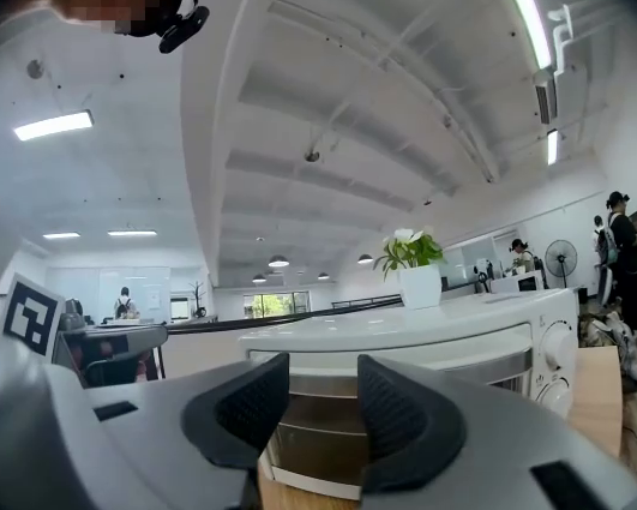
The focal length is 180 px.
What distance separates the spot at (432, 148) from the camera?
approximately 10.1 ft
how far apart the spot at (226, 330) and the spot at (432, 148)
approximately 14.3 ft
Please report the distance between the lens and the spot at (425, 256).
approximately 0.9 ft
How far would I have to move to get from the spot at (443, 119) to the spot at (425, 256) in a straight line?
approximately 11.0 ft
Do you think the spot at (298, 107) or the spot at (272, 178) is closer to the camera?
the spot at (298, 107)
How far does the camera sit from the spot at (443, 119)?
approximately 7.1 ft
